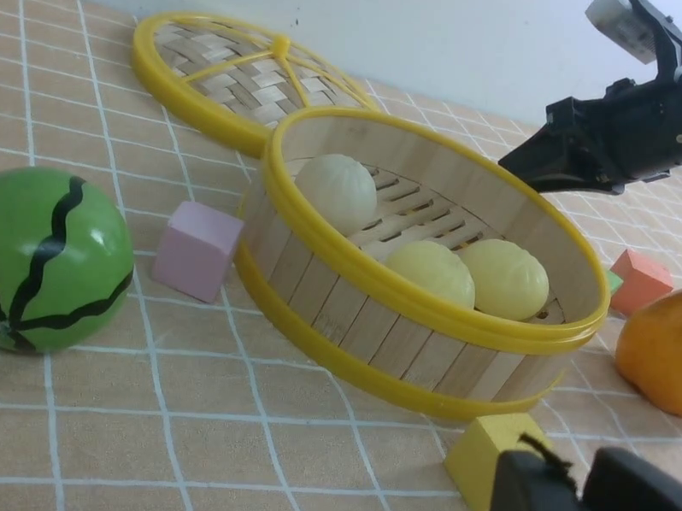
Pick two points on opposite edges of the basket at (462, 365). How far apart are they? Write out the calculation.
True span ≈ 19.0 cm
Opposite edges: (256, 181), (570, 355)
Apparent span = √((570 − 256)² + (355 − 181)²) = 359 px
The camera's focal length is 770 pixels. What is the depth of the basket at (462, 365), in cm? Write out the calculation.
Distance from the camera = focal length × true span / apparent span = 770 × 19.0 / 359 = 40.8 cm
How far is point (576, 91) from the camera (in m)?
0.902
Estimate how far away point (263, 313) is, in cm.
42.0
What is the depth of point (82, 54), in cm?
58.0
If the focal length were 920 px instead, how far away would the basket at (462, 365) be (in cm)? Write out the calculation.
Distance from the camera = focal length × true span / apparent span = 920 × 19.0 / 359 = 48.7 cm
